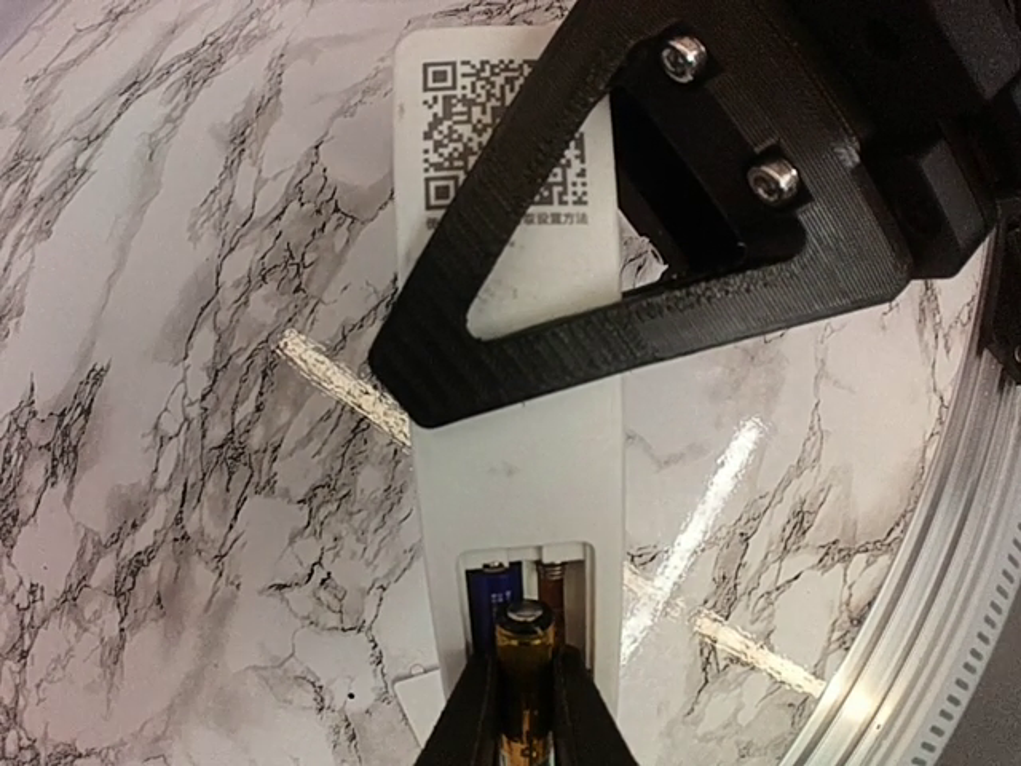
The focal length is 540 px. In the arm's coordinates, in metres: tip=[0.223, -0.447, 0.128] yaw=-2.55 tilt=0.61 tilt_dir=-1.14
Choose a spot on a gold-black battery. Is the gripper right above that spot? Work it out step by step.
Gold-black battery: at (527, 639)
Going straight down, the gripper lands at: (526, 674)
Error right in the image ≈ -0.002 m
Error up in the image ≈ 0.010 m
Image right, in the arm's axes = (cos(yaw), sin(yaw)) = (cos(-2.55), sin(-2.55)) = (-0.830, -0.558)
Image up, in the arm's axes = (-sin(yaw), cos(yaw)) = (0.558, -0.830)
Move = error right × image right + error up × image up = -0.002 × (-0.830, -0.558) + 0.010 × (0.558, -0.830) = (0.007, -0.007) m
Target = tip + move = (0.223, -0.447) + (0.007, -0.007) = (0.230, -0.454) m
Length of the move = √(0.007² + (-0.007)²) = 0.010 m
Lined up (within 0.02 m)? 0.010 < 0.02, so yes
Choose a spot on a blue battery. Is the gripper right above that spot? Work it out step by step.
Blue battery: at (495, 586)
Going straight down, the gripper lands at: (526, 674)
Error right in the image ≈ -0.007 m
Error up in the image ≈ 0.019 m
Image right, in the arm's axes = (cos(yaw), sin(yaw)) = (cos(-2.55), sin(-2.55)) = (-0.830, -0.558)
Image up, in the arm's axes = (-sin(yaw), cos(yaw)) = (0.558, -0.830)
Move = error right × image right + error up × image up = -0.007 × (-0.830, -0.558) + 0.019 × (0.558, -0.830) = (0.016, -0.012) m
Target = tip + move = (0.223, -0.447) + (0.016, -0.012) = (0.239, -0.459) m
Length of the move = √(0.016² + (-0.012)²) = 0.02000 m
Lined up (within 0.02 m)? 0.02000 ≥ 0.02, so no
